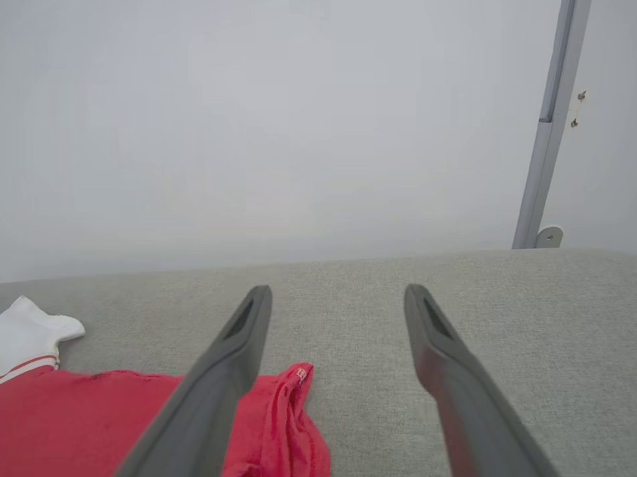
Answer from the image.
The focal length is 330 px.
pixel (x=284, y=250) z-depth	0.586 m
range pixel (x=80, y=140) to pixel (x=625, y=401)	0.704 m
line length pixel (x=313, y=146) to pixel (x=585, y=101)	0.424 m
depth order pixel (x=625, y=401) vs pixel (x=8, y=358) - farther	pixel (x=8, y=358)
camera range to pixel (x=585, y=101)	0.471 m
